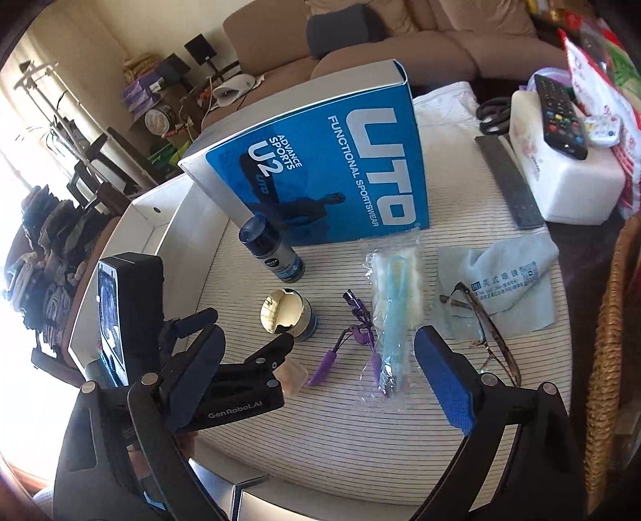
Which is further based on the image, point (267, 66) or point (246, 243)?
point (267, 66)

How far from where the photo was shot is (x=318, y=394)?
219 millimetres

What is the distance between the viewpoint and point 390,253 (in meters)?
0.237

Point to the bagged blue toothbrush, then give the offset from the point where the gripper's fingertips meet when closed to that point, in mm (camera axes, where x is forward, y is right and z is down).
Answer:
(391, 317), offset (71, 60, 13)

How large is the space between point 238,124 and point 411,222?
205 mm

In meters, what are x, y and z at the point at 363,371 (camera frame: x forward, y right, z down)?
(0.215, 0.043, 0.106)

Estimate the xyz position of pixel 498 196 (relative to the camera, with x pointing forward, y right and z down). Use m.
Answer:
(0.246, 0.226, -0.079)

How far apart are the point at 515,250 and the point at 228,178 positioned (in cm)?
29.9

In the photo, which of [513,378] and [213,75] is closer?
[513,378]

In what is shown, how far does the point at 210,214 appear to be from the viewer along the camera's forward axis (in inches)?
15.13

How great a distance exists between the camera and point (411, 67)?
65.2 cm

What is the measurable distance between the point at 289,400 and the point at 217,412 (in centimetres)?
12.5

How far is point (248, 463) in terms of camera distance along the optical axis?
197 mm

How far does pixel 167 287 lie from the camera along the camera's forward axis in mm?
298

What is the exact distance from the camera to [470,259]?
0.212 metres

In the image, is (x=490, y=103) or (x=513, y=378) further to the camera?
(x=490, y=103)

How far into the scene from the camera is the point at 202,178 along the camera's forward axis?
0.234m

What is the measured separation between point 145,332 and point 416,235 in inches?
10.59

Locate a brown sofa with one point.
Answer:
(421, 44)
